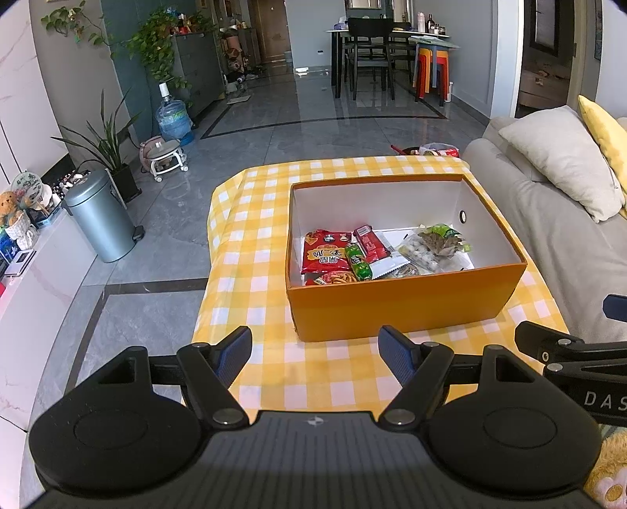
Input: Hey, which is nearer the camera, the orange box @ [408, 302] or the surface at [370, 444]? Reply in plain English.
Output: It's the surface at [370, 444].
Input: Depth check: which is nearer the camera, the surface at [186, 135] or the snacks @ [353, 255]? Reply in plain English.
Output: The snacks @ [353, 255] sits closer.
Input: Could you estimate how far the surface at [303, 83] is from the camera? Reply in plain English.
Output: It's about 3.29 m away.
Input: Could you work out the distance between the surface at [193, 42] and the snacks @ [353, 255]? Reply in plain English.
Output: ~3.04 m
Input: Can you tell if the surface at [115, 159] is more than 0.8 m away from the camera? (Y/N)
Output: Y
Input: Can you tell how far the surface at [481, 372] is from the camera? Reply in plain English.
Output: 0.07 m from the camera.
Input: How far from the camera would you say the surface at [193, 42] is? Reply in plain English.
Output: About 2.10 m from the camera.
